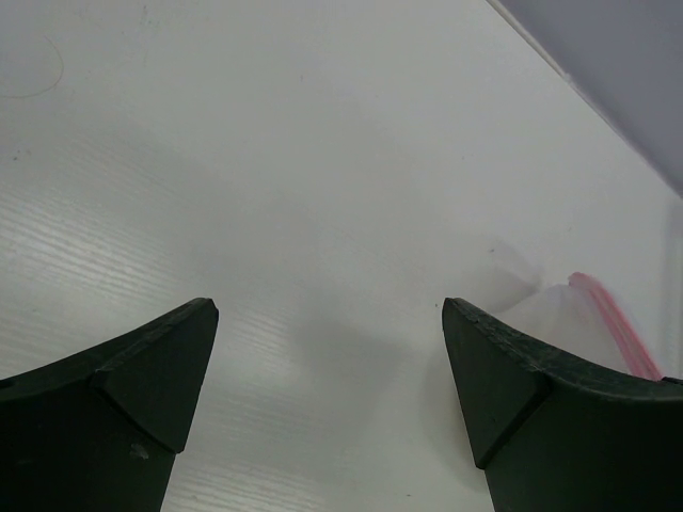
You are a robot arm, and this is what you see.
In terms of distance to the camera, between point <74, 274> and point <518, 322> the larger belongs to point <518, 322>.
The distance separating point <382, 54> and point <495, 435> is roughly 373 mm.
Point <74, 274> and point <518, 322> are 382 mm apart.
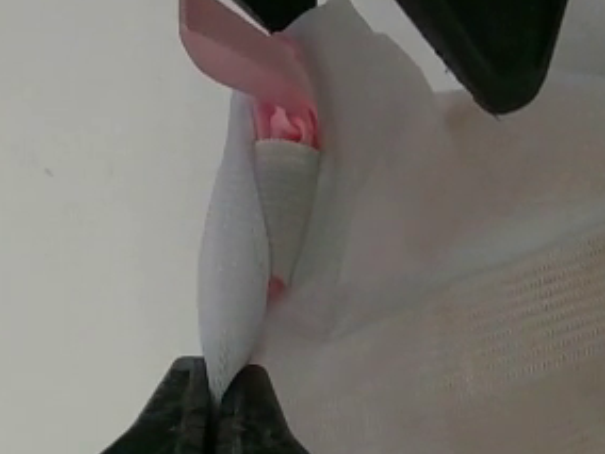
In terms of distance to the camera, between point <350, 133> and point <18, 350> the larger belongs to point <18, 350>.
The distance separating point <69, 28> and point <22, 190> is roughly 93 mm.
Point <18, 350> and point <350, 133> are 350 mm apart.
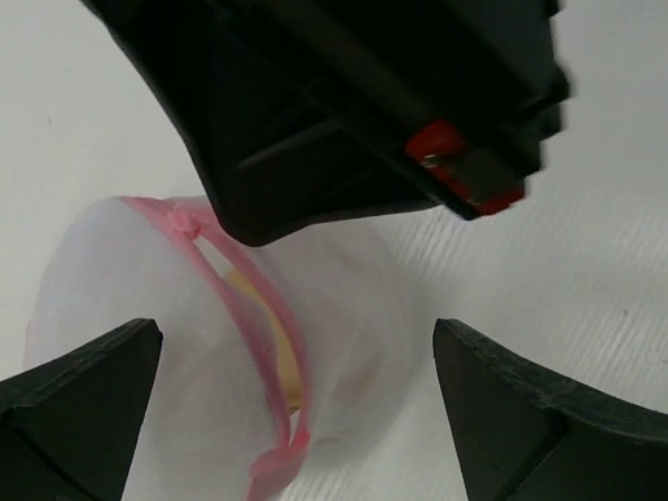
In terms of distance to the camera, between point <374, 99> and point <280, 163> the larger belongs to point <280, 163>.
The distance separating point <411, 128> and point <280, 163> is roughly 52 mm.
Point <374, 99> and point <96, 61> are 405 mm apart.
